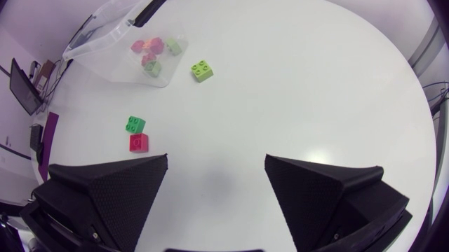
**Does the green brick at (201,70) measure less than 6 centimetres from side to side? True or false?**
True.

